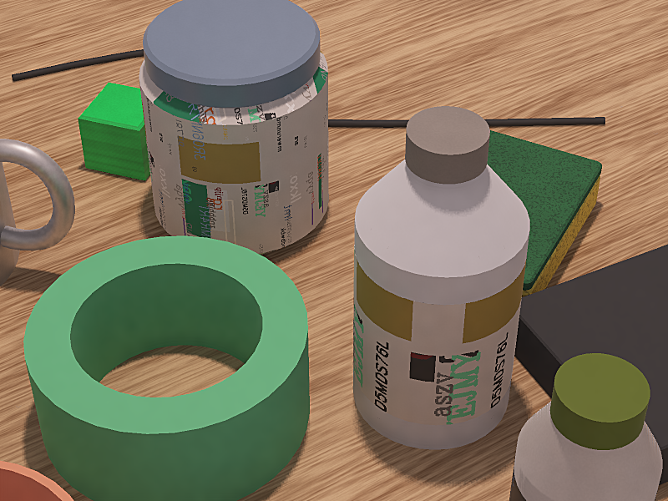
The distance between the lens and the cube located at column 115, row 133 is 65.1 cm.
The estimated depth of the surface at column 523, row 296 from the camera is 56.5 cm.
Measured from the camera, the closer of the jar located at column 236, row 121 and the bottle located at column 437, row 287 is the bottle.
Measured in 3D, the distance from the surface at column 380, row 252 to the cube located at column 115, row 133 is 22.2 cm.
